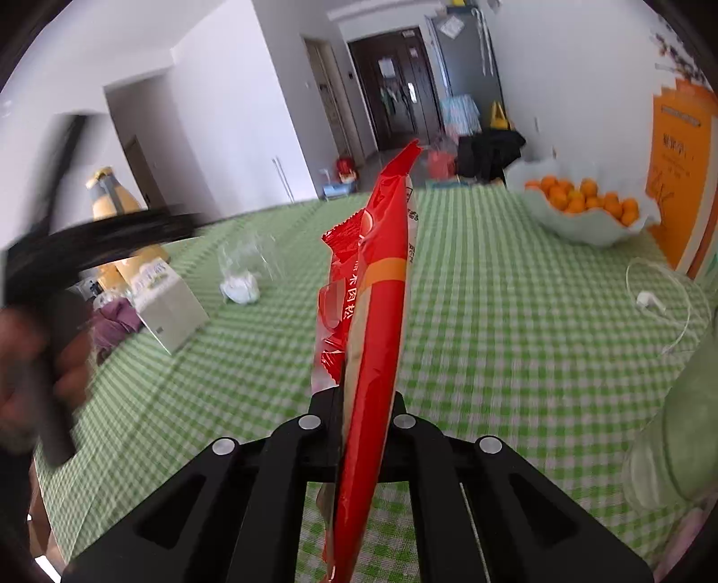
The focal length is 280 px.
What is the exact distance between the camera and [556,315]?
0.624ft

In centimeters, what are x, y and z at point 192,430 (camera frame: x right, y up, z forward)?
(-14.7, -11.9, 19.4)

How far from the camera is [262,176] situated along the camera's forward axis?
9.162 ft

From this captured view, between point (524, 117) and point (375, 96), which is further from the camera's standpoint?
point (375, 96)

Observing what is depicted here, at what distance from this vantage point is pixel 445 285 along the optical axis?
257mm

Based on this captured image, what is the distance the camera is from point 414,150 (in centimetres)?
10.2

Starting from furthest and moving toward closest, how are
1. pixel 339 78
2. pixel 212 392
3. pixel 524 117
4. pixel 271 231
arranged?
pixel 339 78 > pixel 524 117 > pixel 271 231 > pixel 212 392

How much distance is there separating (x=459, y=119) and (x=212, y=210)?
326.9 cm

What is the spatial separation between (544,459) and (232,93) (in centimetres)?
335.9

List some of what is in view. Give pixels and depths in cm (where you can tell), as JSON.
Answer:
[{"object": "red snack wrapper", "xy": [382, 287], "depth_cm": 7.4}, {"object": "green checked table", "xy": [493, 314], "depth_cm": 21.4}, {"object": "greenish glass vessel", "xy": [682, 435]}]

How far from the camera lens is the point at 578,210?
23.1cm

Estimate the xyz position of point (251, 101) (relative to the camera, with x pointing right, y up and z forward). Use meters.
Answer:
(-1.088, 2.013, 2.171)

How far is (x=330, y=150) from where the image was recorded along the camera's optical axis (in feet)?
9.728

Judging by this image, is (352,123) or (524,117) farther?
(352,123)

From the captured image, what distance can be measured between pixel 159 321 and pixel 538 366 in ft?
1.232

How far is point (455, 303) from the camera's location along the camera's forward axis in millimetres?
236

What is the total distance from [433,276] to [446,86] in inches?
108.24

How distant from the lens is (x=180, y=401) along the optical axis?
0.734ft
